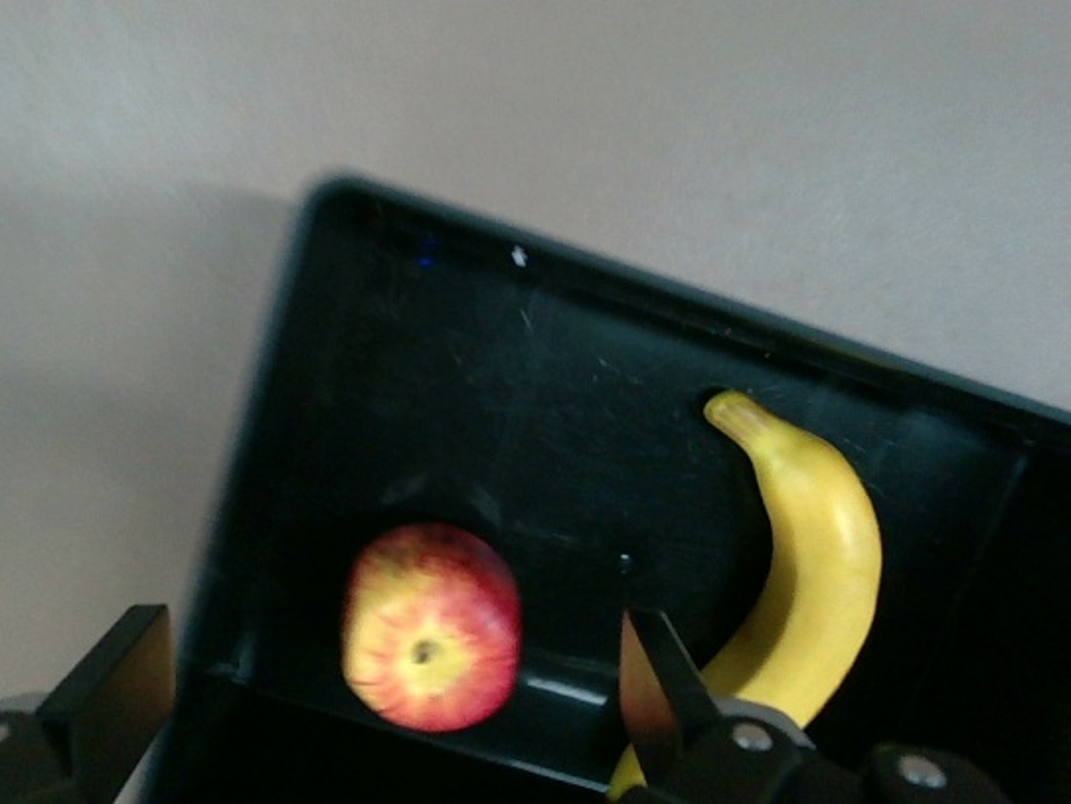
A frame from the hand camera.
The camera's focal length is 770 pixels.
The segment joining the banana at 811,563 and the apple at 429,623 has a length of 0.147 meters.
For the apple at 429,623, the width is 0.065 meters.
